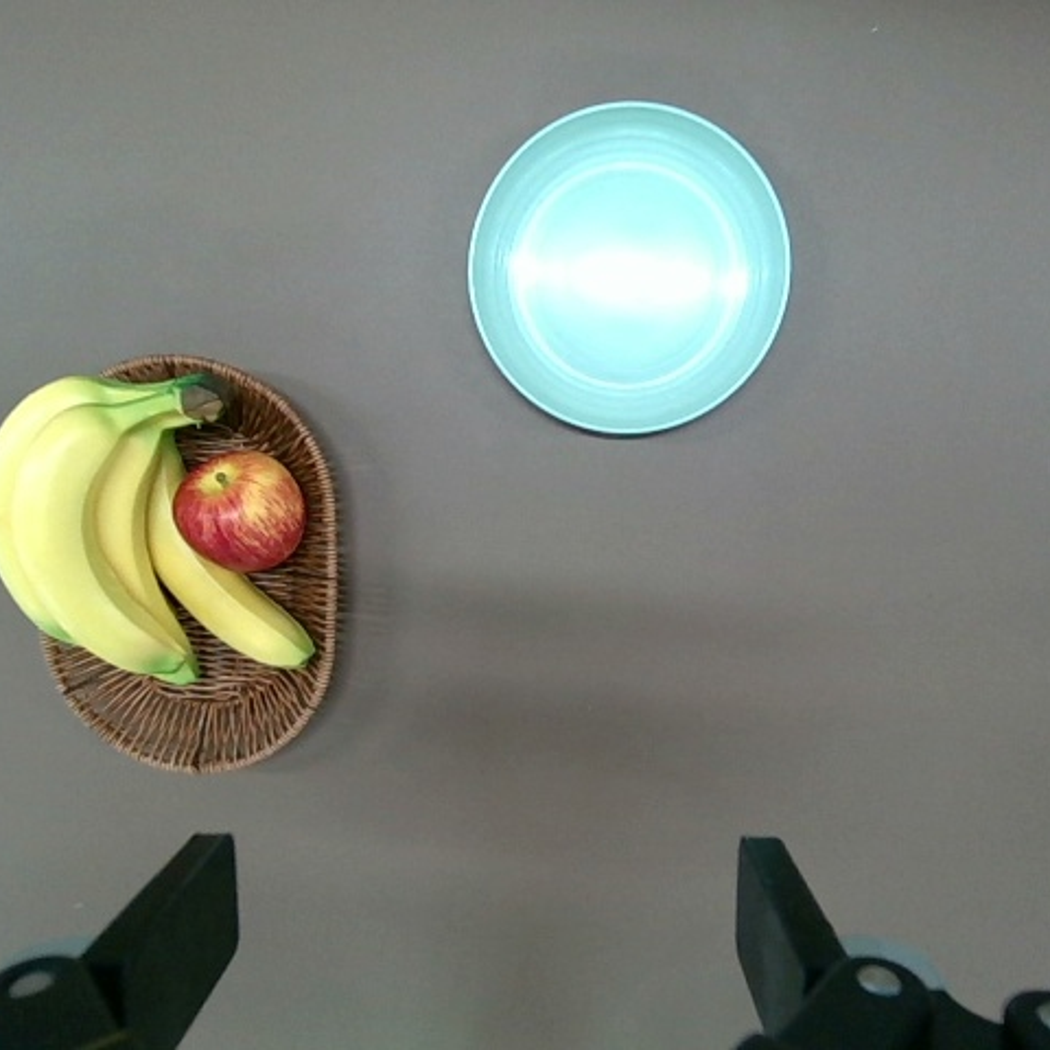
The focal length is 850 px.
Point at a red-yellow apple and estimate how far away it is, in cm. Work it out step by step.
Position in the image: (237, 508)
Edges: (213, 458), (268, 567)
Size in pixels = sqrt((268 - 213)^2 + (567 - 458)^2) = 122 px
Actual size: about 7.6 cm
Distance from the camera = focal length * actual size / size in pixels = 850 * 7.6 / 122 = 53.0 cm
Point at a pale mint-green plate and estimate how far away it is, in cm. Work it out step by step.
Position in the image: (631, 235)
Edges: (628, 101), (628, 434)
Size in pixels = 434 - 101 = 333 px
Actual size: about 20.0 cm
Distance from the camera = focal length * actual size / size in pixels = 850 * 20.0 / 333 = 51.1 cm
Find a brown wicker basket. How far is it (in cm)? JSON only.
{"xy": [222, 722], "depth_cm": 59.1}
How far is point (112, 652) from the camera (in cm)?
49.9
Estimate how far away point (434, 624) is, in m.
0.586
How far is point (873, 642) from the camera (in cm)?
57.0
